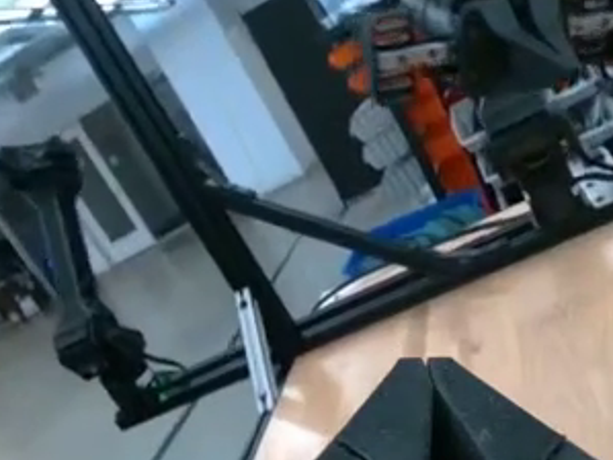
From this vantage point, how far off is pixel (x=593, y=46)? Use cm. 43.9 cm
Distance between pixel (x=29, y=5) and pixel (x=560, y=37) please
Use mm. 4901 mm
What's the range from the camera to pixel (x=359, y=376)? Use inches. 26.9 in
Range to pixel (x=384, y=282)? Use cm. 82.6 cm
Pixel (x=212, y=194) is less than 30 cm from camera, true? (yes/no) No
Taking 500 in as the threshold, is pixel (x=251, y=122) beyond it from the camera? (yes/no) No
